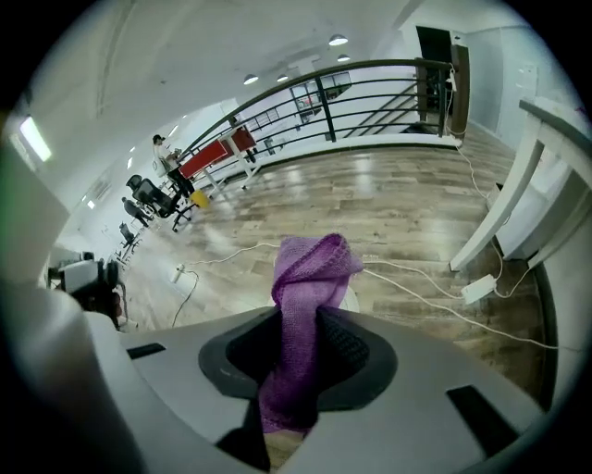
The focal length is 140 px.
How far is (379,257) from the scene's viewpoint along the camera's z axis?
677 millimetres

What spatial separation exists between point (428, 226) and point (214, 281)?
1547 mm

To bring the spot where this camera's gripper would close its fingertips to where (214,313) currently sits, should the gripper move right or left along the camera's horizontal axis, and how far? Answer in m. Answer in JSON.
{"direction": "left", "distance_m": 0.581}

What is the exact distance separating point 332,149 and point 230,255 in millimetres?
1707

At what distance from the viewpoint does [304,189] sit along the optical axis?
130.4 cm

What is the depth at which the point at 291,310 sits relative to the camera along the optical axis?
90 mm

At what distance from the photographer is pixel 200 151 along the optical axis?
1.404 m

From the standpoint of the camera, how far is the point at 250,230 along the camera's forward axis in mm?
1210

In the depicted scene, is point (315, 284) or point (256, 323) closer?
point (256, 323)

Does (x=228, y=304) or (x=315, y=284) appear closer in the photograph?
(x=315, y=284)

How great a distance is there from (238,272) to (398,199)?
1265 millimetres

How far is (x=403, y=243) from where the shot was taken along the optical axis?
0.664m

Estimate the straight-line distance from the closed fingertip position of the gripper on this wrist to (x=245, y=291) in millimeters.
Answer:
864

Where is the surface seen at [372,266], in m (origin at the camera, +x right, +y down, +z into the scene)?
(0.379, 0.141, 0.667)

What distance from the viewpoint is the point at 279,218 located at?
3.833 ft

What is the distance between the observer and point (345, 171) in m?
1.266

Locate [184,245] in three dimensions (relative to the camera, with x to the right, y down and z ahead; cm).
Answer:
(-152.7, 9.4, 157.2)

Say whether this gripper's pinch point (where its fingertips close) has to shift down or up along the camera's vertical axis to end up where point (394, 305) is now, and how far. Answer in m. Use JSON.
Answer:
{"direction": "down", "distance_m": 0.246}

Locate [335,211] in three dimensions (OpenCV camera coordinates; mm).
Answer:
(265, -197, 986)

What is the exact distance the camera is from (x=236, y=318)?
76 millimetres

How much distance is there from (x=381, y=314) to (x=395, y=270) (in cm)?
22.5

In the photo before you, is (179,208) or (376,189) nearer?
(376,189)

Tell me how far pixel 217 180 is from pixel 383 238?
3.044m

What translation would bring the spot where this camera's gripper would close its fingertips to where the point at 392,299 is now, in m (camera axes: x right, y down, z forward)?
(0.433, 0.222, 0.430)

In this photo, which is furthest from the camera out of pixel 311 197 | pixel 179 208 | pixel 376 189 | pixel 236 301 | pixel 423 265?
pixel 179 208

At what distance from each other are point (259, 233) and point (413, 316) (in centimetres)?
113.1

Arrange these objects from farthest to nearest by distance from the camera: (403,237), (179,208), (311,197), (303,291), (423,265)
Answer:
(179,208), (311,197), (403,237), (423,265), (303,291)
